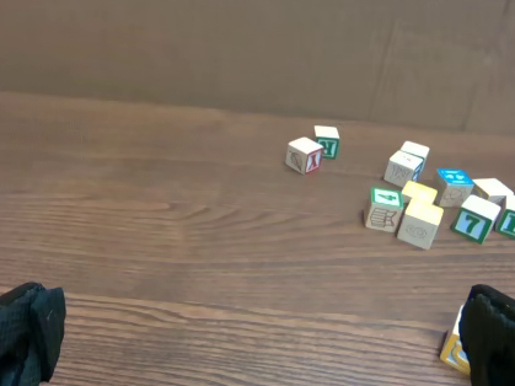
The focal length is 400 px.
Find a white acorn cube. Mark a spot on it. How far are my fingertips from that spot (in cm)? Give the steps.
Where the fingertips would meet: at (243, 307), depth ~ 9.5 cm
White acorn cube: at (304, 150), depth ~ 46.0 cm
Ahead = object depth - fingertip depth = 46.0 - 9.5 = 36.5 cm
Right of the fingertips ~ 6.6 cm
Down from the fingertips ~ -5.1 cm
Straight-line distance = sqrt(ahead**2 + right**2 + down**2) = sqrt(36.5**2 + 6.6**2 + (-5.1)**2) = 37.4 cm
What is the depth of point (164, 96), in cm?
63.2
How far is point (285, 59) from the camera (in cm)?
58.5
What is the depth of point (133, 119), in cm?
56.7
